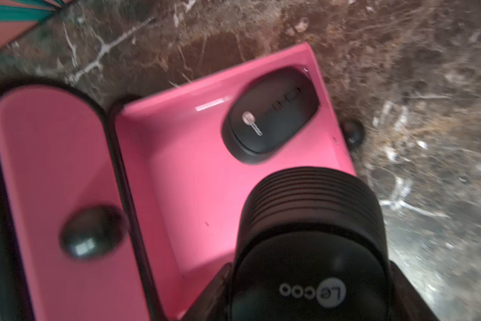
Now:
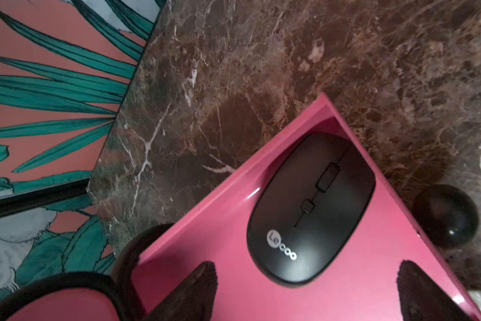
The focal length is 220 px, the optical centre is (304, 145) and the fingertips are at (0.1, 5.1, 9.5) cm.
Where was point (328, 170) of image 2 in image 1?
[294, 90]
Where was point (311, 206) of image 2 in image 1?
[280, 106]
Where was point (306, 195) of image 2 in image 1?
[277, 99]
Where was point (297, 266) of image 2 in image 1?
[259, 139]
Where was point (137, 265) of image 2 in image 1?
[121, 113]
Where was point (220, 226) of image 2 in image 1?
[188, 118]
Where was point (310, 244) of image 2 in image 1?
[272, 128]
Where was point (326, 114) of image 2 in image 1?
[302, 59]
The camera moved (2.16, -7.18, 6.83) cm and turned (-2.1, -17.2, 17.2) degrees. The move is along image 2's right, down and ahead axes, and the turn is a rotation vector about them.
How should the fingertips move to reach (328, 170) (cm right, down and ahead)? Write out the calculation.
Match in image 1: (294, 90)
Lens distortion: small, but non-square pixels can throw off triangulation
Depth by eye ~ 12.6 cm
Right of the camera ~ 1.3 cm
Down from the camera ~ 1.3 cm
Offset = (right, down, depth) - fingertips = (1.3, 1.3, 12.6) - (0.1, 5.1, 9.5) = (1.2, -3.8, 3.1) cm
Is that point where the fingertips would close? no
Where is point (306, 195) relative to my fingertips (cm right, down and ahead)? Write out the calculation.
Match in image 1: (277, 99)
Lens distortion: small, but non-square pixels can throw off triangulation
Depth by eye ~ 12.6 cm
Right of the camera ~ 0.1 cm
Down from the camera ~ 2.6 cm
Offset = (right, down, depth) - fingertips = (0.1, 2.6, 12.6) - (0.1, 5.1, 9.5) = (0.0, -2.5, 3.1) cm
Is that point where the fingertips would close? no
